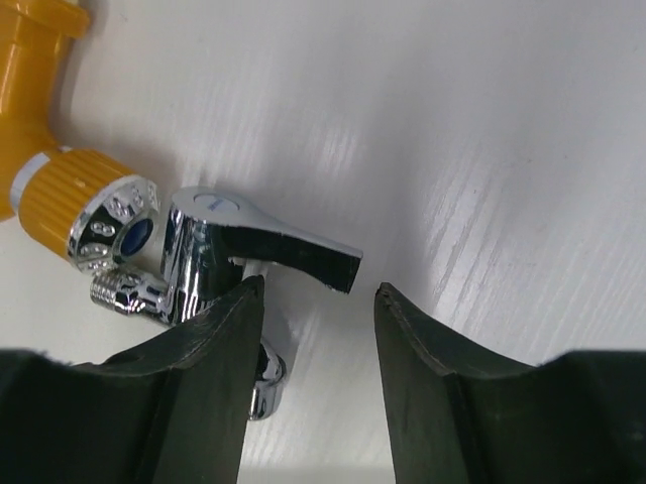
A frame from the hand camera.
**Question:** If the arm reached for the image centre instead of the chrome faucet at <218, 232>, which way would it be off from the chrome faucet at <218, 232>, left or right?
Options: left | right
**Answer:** right

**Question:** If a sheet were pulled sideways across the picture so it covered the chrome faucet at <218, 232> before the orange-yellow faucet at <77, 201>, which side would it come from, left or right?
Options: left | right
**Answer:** right

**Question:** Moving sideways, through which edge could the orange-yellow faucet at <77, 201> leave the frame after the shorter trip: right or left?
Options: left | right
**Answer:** left

